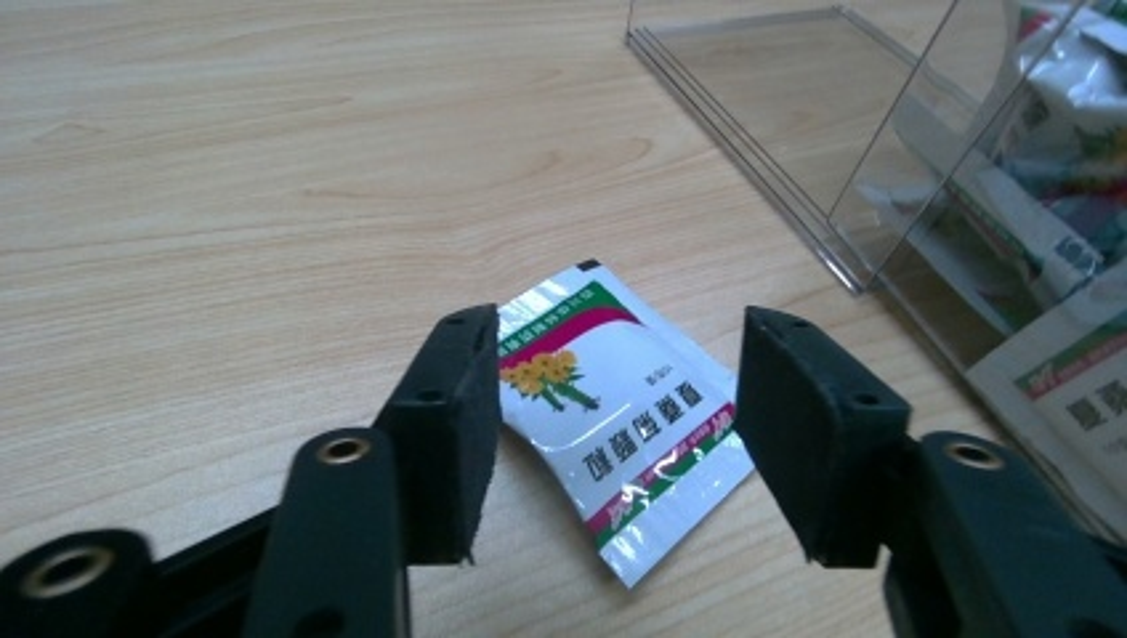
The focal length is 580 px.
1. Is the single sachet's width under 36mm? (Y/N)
N.
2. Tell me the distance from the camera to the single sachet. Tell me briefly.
154mm.
